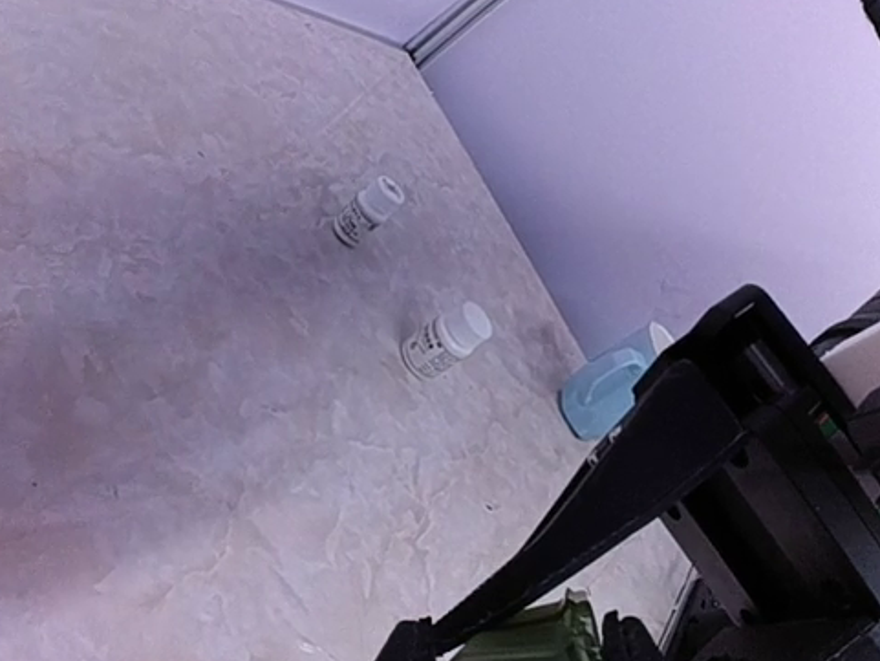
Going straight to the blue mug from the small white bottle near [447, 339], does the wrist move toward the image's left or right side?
right
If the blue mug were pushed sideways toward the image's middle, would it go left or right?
left
